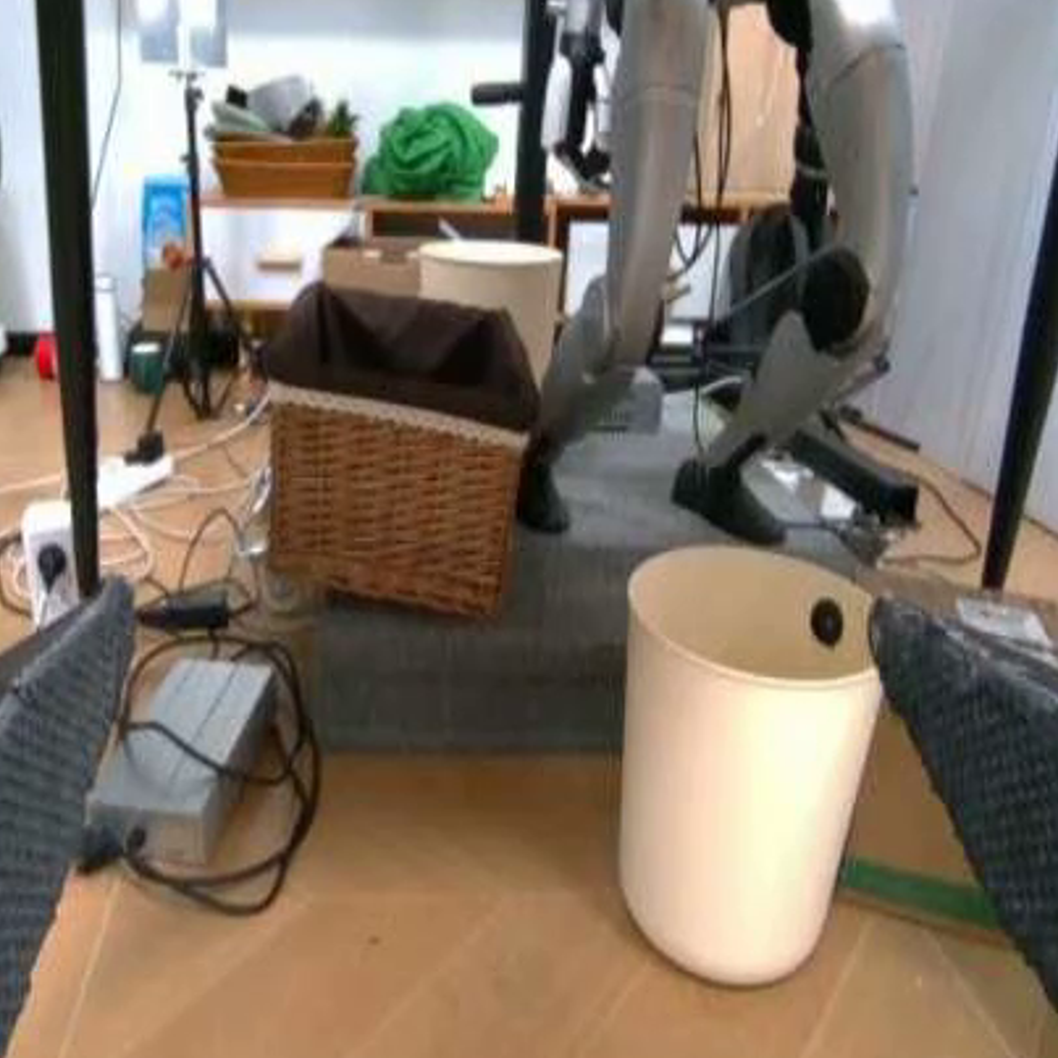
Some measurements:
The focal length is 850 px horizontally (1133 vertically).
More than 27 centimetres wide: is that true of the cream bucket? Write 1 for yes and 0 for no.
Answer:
0
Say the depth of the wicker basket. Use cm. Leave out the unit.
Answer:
101.2
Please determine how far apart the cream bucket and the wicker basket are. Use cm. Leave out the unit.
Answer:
48.1
